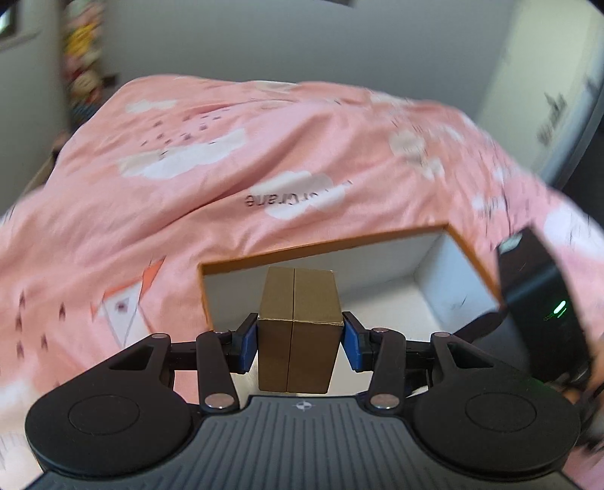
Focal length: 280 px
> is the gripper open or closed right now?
it's closed around an object, with its blue-tipped fingers pressing on both sides.
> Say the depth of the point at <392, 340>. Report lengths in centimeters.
9.9
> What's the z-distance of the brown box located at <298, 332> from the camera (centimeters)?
12.9
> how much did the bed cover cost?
can't tell from the photo
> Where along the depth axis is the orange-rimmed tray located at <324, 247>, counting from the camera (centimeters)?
25.7
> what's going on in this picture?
a black gripper with blue fingertips is holding a small brown box in front of an open white box with an orange-brown rim, on a bed with a pink cloud-patterned cover.
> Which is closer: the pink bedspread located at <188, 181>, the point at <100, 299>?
point at <100, 299>
